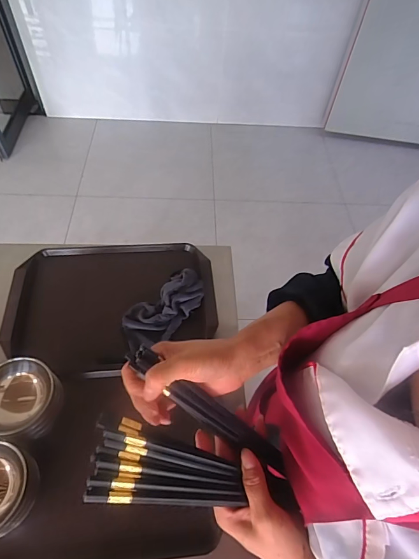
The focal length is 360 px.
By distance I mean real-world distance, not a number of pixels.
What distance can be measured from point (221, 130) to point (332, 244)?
4.072ft

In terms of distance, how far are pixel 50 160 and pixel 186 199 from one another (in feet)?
2.698

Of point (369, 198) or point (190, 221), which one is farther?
point (369, 198)

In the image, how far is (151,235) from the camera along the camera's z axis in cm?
195.8

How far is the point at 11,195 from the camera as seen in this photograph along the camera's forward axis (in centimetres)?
197.9

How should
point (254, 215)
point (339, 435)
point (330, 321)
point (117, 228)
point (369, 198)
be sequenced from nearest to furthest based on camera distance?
point (339, 435) < point (330, 321) < point (117, 228) < point (254, 215) < point (369, 198)

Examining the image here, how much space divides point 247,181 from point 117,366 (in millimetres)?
1862

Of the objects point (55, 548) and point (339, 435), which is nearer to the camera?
point (339, 435)

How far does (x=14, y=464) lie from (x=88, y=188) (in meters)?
1.743

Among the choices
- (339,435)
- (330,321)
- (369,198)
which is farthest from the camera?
(369,198)

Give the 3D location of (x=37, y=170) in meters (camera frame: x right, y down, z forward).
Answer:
(-0.981, -0.621, 2.051)

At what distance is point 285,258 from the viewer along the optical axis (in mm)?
1934

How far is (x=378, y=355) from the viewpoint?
0.915ft

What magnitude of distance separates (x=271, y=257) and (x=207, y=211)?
47.3cm

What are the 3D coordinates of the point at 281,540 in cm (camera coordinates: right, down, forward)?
(6.7, 24.1, 33.2)

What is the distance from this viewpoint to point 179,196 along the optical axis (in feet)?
6.966

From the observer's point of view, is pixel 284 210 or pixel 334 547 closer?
pixel 334 547

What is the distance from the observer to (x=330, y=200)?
2.319 metres

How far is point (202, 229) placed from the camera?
6.588 ft

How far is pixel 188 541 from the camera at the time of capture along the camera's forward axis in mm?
545

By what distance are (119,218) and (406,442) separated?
187.0 cm

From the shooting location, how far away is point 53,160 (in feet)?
6.845

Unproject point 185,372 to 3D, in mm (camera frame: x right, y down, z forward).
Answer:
(-23, 90, 348)
